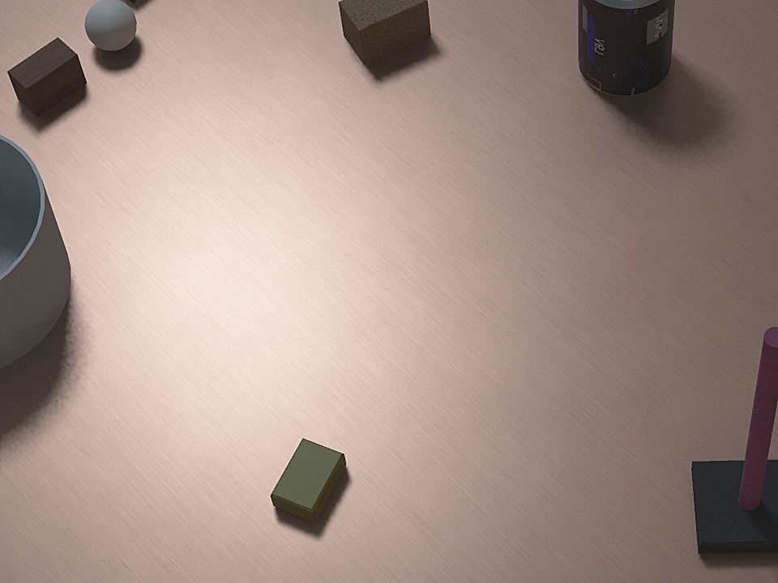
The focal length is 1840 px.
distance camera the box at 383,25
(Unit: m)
1.48 m
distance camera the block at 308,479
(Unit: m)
1.27 m
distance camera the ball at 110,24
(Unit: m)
1.50 m
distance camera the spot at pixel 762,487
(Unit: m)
1.21 m
